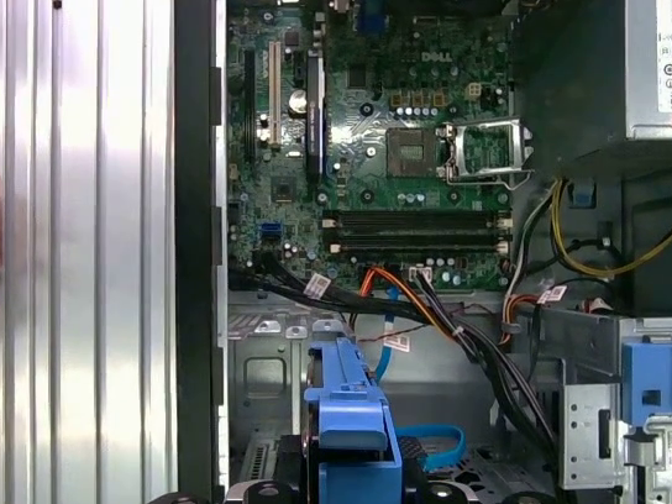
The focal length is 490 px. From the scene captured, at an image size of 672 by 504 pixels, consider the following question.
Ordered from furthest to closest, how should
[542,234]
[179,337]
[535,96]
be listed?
1. [542,234]
2. [535,96]
3. [179,337]

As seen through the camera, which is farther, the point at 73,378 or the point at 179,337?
the point at 73,378

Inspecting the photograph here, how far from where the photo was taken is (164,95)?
43.6 centimetres

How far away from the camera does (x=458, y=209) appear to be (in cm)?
43.1

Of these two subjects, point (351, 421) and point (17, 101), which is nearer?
point (351, 421)

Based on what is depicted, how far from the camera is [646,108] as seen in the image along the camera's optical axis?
29.7 centimetres

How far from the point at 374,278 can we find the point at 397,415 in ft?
0.45

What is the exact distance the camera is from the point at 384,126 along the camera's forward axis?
1.414 ft

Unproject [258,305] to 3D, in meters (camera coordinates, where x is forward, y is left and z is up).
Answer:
(0.415, 0.066, -0.046)

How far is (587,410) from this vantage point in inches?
11.20

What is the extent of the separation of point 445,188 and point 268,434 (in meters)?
0.27

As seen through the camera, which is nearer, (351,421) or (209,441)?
(351,421)

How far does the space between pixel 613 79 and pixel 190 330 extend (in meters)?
0.29

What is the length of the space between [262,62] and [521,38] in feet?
0.73

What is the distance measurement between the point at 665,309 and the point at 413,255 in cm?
20.2

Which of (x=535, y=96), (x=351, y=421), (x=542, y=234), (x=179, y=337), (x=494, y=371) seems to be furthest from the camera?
(x=542, y=234)

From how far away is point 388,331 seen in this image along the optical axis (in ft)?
1.25

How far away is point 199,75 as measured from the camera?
10.36 inches

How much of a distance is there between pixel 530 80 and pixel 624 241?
16.8 centimetres

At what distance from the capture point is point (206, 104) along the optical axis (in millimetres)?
263

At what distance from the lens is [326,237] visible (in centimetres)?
41.3

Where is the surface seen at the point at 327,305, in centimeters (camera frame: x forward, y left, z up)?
(36.1, 0.6, -4.0)

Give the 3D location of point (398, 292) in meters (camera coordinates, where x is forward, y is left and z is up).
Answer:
(0.389, -0.049, -0.032)
